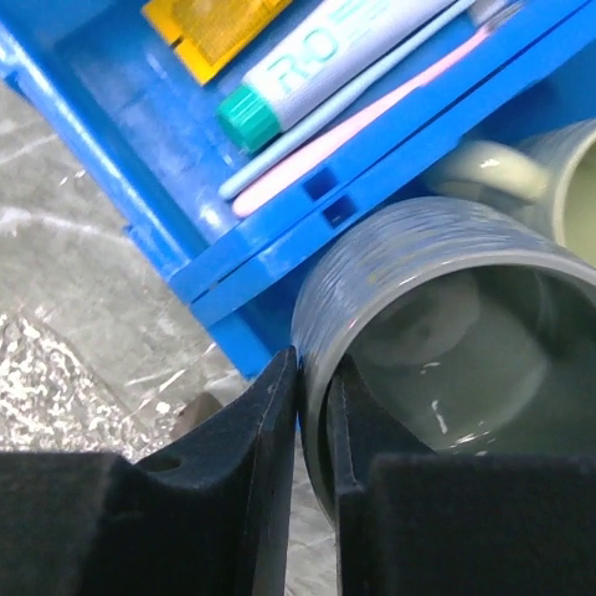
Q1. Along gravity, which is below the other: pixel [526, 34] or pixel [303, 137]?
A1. pixel [303, 137]

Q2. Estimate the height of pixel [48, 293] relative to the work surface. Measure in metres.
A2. approximately 0.000 metres

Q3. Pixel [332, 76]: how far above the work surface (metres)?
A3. approximately 0.025 metres

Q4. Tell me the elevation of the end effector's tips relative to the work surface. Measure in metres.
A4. approximately 0.140 metres

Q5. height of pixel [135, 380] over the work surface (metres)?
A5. approximately 0.000 metres

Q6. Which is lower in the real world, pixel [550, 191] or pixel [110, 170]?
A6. pixel [110, 170]

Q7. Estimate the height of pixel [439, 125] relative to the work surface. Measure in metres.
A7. approximately 0.112 metres

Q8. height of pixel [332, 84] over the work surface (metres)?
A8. approximately 0.023 metres

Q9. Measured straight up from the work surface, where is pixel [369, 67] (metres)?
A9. approximately 0.015 metres

